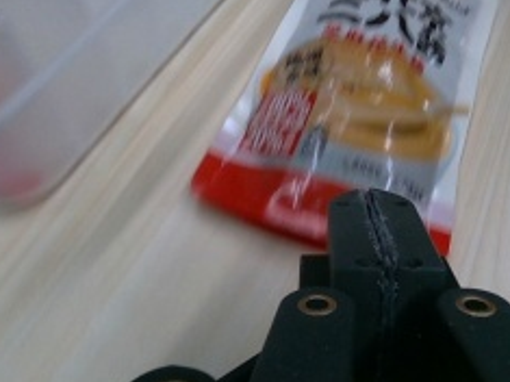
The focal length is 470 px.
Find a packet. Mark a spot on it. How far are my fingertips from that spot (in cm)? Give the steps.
Where the fingertips would meet: pixel (365, 231), depth ≈ 11.4 cm
Packet: pixel (350, 118), depth ≈ 17.0 cm
Forward = object depth − fingertip depth = 17.0 − 11.4 = 5.6 cm
Right of the fingertips ≈ -0.1 cm
Down from the fingertips ≈ -3.7 cm
Straight-line distance = √(forward² + right² + down²) = √(5.6² + (-0.1)² + (-3.7)²) = 6.7 cm
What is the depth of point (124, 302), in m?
0.153
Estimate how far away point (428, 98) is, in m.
0.183
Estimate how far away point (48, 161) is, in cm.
15.3
